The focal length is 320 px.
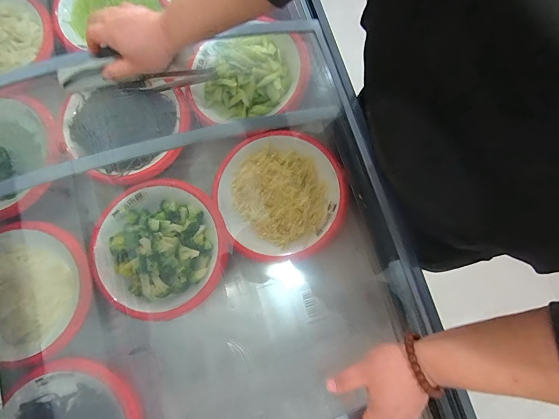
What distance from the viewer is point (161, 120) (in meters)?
0.741

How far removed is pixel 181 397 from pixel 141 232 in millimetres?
372

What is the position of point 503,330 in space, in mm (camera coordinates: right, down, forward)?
(255, 138, 364)

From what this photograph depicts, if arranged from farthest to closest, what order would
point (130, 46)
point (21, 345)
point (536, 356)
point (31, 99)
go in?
point (31, 99), point (21, 345), point (130, 46), point (536, 356)

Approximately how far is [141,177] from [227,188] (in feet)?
0.630

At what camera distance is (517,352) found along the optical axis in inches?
13.51

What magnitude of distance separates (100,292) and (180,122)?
1.409 ft

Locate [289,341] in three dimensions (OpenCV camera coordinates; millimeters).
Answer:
(25, 320, 779)

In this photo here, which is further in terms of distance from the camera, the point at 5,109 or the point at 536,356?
the point at 5,109

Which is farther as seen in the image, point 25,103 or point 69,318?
point 25,103

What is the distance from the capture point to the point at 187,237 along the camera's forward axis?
676 millimetres

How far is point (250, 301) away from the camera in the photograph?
753mm

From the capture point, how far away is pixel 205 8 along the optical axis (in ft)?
1.366

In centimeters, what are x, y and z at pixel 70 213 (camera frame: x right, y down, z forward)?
(-51.1, 1.1, 78.6)

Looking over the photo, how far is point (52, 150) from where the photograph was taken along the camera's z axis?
783mm

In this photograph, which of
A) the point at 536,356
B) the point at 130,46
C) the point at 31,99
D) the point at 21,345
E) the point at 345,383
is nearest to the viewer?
the point at 536,356

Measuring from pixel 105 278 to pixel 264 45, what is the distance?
0.620m

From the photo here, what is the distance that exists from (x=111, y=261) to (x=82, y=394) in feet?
0.925

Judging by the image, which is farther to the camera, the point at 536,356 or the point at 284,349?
the point at 284,349

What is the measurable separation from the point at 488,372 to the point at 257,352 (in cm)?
52.8

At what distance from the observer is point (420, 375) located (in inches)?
14.70

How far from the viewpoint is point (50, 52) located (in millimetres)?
779

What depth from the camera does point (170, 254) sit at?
0.657 meters
